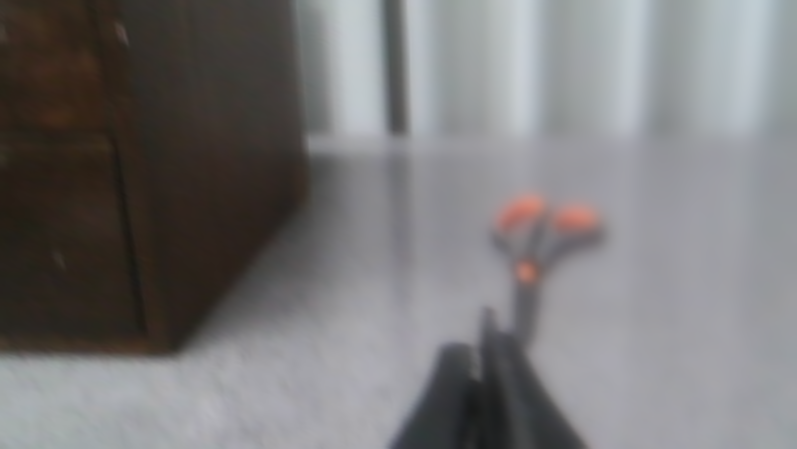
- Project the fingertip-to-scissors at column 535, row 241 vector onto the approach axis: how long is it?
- about 38.1 cm
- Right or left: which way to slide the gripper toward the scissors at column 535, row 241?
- right
